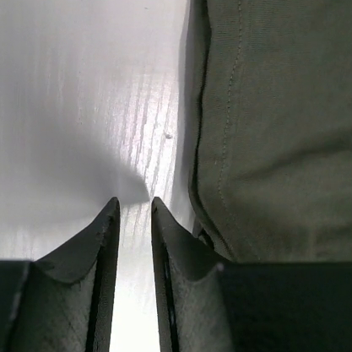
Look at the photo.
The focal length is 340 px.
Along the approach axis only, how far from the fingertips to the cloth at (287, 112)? 3.7cm.
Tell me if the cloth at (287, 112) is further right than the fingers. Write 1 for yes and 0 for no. 1
